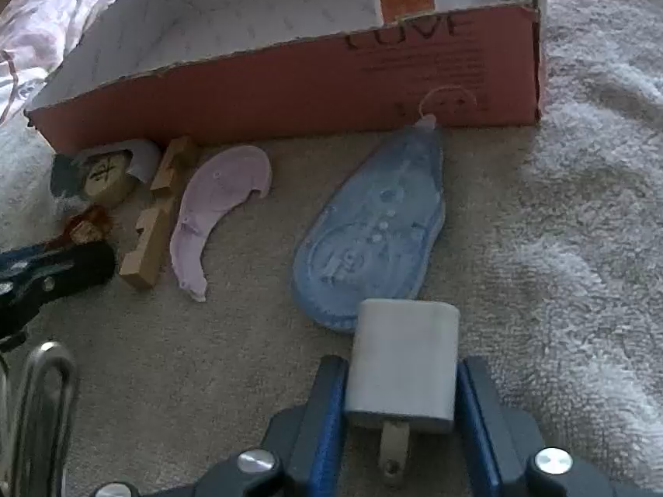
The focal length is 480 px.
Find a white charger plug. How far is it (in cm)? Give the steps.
Pixel: (406, 343)
Edge pixels: (346, 387), (454, 395)
Apparent size = sqrt((454 - 346)^2 + (395 - 387)^2) = 108 px
Actual size ≈ 2.5 cm
Depth = focal length * actual size / apparent size = 480 * 2.5 / 108 = 11.1 cm
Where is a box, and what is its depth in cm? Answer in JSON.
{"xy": [246, 31], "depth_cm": 27.3}
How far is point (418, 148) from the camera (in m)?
0.157
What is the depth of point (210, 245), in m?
0.174
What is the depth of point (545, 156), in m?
0.160
